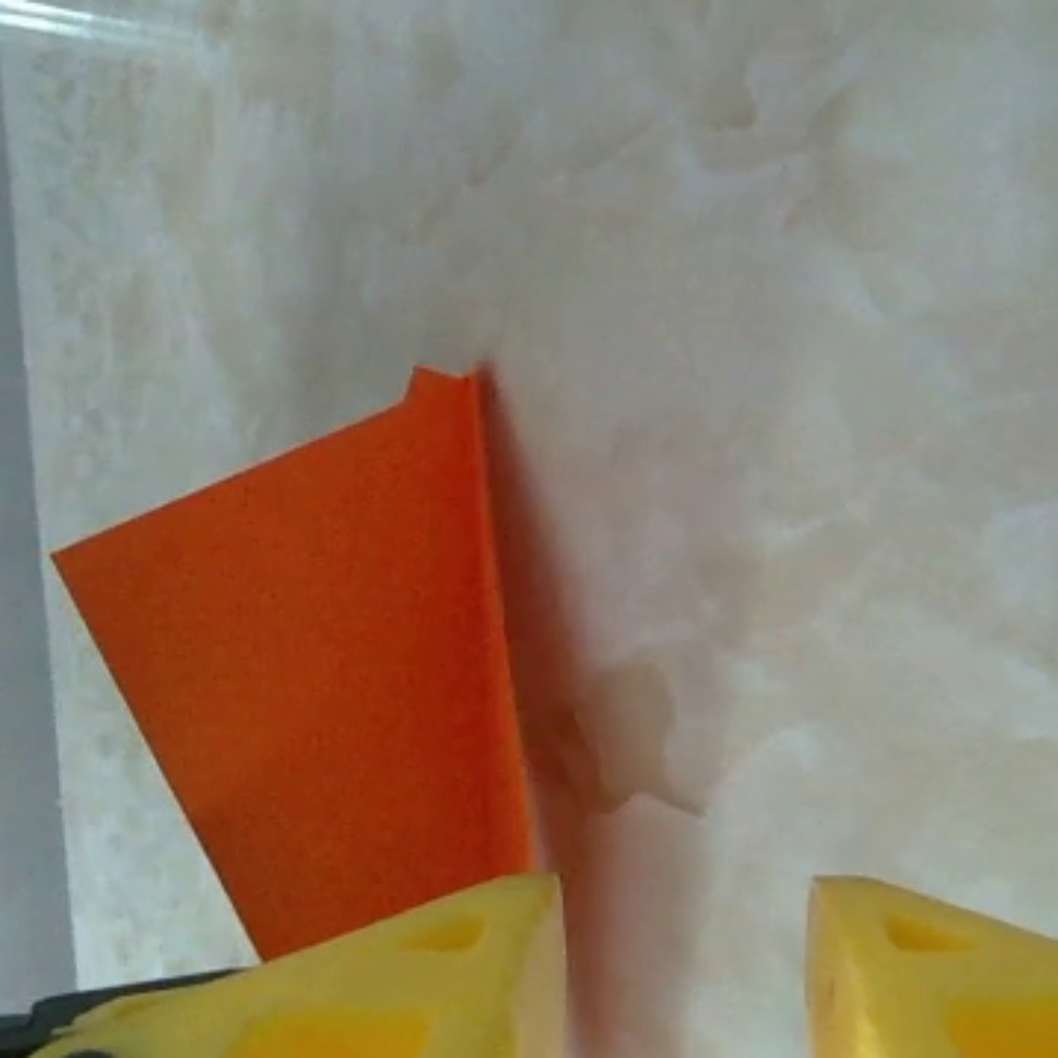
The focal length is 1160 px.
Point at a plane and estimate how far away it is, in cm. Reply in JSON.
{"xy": [310, 679], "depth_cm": 22.4}
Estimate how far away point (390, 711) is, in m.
0.23
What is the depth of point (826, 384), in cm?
16.6
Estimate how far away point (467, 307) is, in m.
0.24
